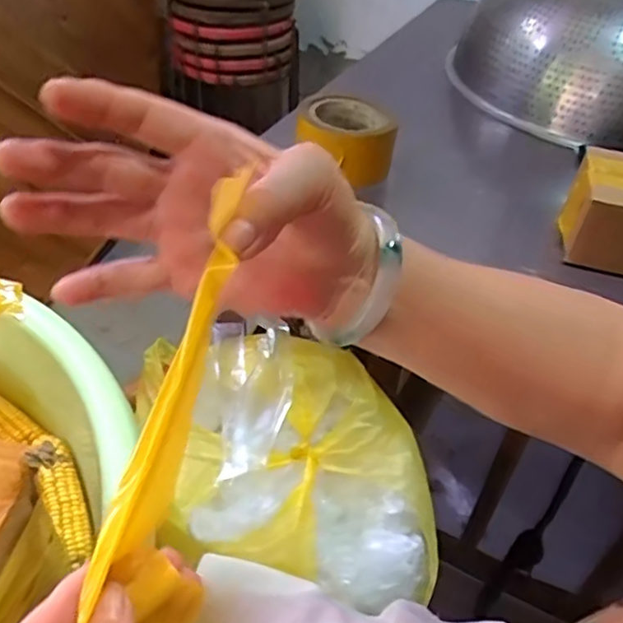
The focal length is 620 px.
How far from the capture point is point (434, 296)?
310 millimetres

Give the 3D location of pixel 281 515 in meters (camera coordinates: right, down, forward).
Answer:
(-0.027, 0.181, 0.549)

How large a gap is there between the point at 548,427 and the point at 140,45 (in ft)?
4.577

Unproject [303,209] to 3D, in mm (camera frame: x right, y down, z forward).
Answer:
(-3, -41, 251)

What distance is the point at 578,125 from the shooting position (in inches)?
30.24

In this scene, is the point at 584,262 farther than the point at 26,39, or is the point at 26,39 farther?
the point at 26,39

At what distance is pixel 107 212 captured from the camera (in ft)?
0.878

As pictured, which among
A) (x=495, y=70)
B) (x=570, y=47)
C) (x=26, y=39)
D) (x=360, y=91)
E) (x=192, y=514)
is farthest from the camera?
(x=360, y=91)

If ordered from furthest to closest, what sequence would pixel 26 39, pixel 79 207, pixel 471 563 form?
1. pixel 26 39
2. pixel 471 563
3. pixel 79 207

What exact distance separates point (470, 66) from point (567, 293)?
2.125ft

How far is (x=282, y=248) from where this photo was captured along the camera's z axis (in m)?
0.277

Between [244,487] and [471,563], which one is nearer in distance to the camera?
[244,487]

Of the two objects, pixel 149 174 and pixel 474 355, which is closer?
pixel 149 174

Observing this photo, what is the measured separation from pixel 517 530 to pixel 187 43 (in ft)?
3.938

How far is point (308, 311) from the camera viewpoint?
0.984 feet

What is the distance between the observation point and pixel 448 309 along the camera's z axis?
31.3 centimetres

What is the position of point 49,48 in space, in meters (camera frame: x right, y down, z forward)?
(-0.519, -0.522, 1.233)

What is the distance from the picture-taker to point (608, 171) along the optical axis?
1.908 feet

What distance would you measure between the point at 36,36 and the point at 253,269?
3.866 feet

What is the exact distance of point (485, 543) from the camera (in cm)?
108.2

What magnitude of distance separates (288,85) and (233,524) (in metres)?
1.317

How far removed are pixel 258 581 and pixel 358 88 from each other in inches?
53.35

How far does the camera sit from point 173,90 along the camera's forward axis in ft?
4.916
